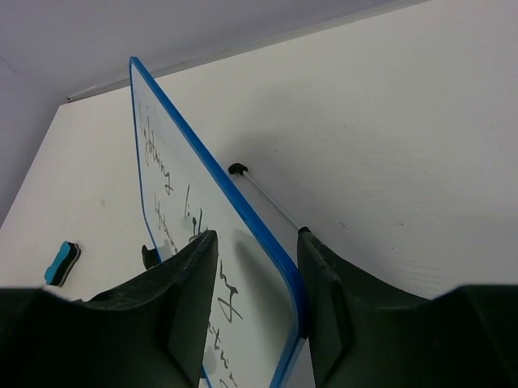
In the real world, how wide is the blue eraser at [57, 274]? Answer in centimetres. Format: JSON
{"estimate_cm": 3.3}
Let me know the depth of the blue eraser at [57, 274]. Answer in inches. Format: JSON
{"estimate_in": 20.5}
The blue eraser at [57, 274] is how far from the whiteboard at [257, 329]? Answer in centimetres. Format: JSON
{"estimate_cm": 49.9}
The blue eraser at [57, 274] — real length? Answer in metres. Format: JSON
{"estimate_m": 0.076}
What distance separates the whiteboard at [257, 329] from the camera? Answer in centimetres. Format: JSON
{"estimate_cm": 15.5}
